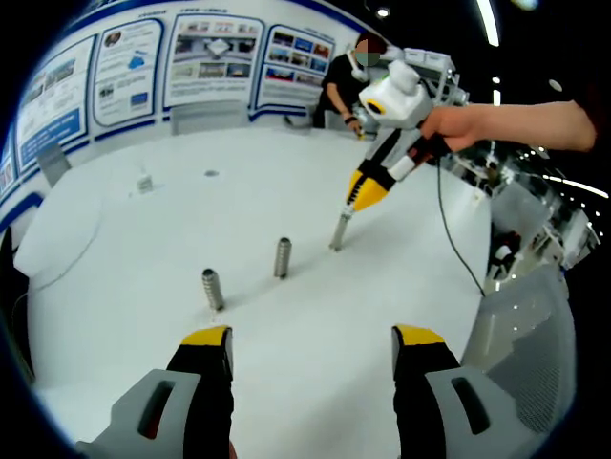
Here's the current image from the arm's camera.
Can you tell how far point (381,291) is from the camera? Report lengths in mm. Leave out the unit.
256
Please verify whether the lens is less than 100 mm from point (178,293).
No
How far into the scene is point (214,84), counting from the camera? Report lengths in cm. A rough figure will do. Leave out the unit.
143
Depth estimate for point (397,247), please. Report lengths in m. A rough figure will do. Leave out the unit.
0.34
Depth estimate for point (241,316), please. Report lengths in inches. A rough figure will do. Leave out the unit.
8
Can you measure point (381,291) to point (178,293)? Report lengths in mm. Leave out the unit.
258
